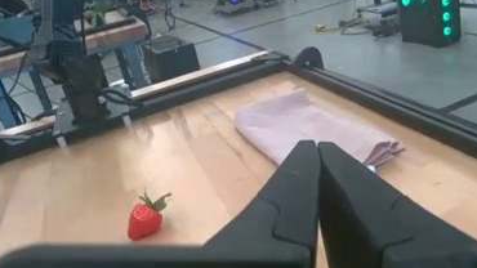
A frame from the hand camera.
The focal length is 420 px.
The red strawberry at (145, 217) lies at roughly 40.9 cm from the camera.
To center on the red strawberry at (145, 217), the arm must translate left.
